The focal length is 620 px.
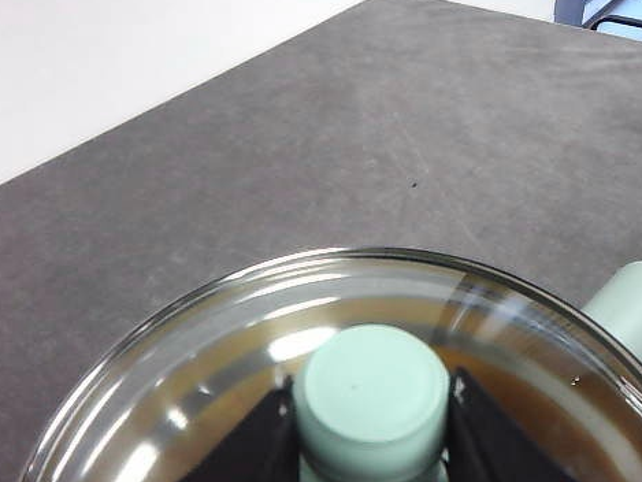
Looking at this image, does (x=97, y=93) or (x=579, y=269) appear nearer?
(x=579, y=269)

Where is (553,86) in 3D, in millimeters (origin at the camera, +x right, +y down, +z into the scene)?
(232, -154, 605)

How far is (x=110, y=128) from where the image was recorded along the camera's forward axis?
0.609m

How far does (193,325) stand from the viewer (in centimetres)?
17.5

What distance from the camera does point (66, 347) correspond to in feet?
1.304

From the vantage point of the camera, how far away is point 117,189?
1.736 feet

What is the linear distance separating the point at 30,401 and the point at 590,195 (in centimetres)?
40.6

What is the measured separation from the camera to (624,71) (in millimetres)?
617

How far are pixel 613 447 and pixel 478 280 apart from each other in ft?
0.188

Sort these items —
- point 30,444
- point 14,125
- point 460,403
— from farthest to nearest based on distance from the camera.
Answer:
point 14,125 > point 30,444 > point 460,403

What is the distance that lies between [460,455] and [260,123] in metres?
0.525

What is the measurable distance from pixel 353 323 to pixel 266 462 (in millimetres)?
98

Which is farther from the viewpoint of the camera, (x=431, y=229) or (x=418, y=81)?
(x=418, y=81)

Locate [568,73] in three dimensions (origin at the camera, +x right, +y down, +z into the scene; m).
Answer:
(0.255, -0.173, 0.626)

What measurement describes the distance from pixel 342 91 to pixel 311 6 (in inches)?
7.09

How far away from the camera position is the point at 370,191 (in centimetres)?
49.8

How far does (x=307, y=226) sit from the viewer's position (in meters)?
0.470

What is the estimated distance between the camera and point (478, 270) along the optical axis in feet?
0.601

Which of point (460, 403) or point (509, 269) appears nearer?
point (460, 403)

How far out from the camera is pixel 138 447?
0.162m

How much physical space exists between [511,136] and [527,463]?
49.6cm

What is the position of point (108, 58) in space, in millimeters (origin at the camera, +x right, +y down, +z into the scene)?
(-190, -165, 582)

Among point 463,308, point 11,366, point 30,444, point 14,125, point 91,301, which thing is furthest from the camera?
point 14,125
